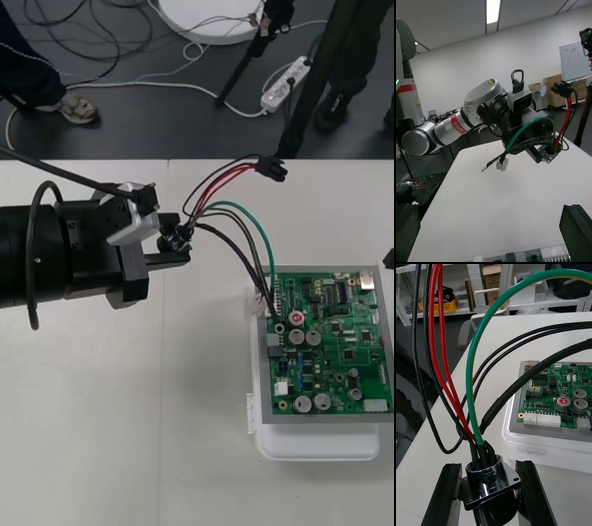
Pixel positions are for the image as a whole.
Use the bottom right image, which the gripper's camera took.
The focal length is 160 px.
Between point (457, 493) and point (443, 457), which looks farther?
point (443, 457)

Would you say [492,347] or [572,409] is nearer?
[572,409]

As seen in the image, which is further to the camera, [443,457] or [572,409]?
[443,457]

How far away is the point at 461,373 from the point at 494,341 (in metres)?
0.232

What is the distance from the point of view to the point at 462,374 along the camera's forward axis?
576 mm

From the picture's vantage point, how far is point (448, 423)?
0.435 metres

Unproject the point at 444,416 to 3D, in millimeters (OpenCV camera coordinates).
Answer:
(-136, 63, 455)

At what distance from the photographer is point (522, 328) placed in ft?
2.430

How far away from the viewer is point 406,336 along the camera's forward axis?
2.583 metres

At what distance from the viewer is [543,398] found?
263mm

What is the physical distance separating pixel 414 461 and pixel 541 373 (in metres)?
0.348

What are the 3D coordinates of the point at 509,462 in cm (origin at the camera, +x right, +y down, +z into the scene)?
(3.6, 14.3, 33.6)

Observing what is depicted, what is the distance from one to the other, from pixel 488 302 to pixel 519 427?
2.620 metres

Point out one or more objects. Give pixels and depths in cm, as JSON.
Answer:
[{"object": "flanged socket", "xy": [491, 480], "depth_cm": 8.6}]

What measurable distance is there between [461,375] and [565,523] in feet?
1.568

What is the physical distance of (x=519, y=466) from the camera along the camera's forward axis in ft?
0.300

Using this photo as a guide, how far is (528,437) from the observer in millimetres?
256

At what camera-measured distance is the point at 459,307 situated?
2.634 meters
